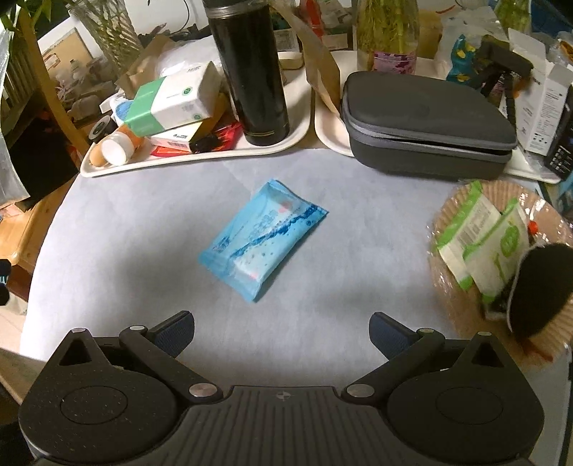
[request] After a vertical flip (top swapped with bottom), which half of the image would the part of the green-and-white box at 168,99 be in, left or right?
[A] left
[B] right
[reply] A
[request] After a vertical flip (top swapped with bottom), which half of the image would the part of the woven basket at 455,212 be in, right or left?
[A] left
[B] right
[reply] B
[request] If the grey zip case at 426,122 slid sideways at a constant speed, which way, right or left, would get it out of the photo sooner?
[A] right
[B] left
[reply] A
